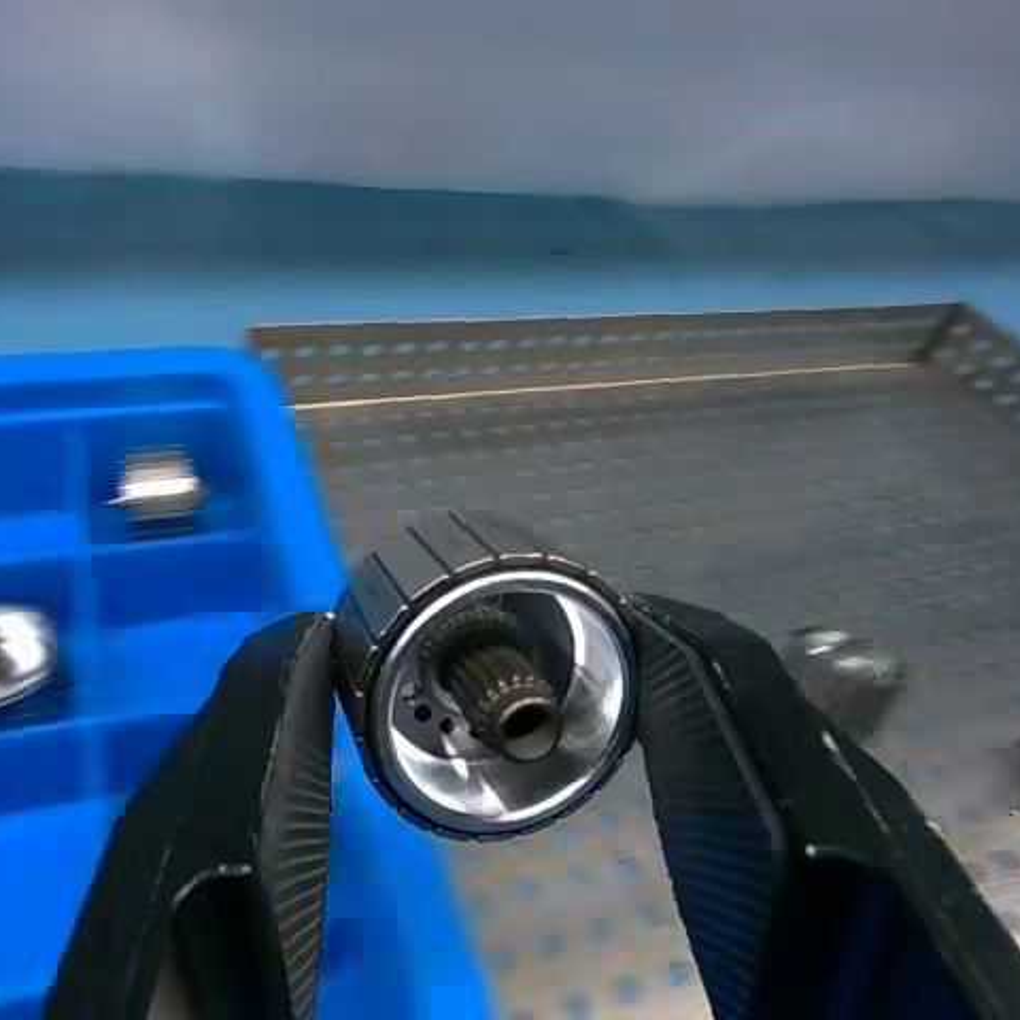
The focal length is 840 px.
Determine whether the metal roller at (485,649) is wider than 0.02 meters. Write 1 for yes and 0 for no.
1

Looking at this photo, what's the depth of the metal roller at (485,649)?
Roughly 0.098 meters

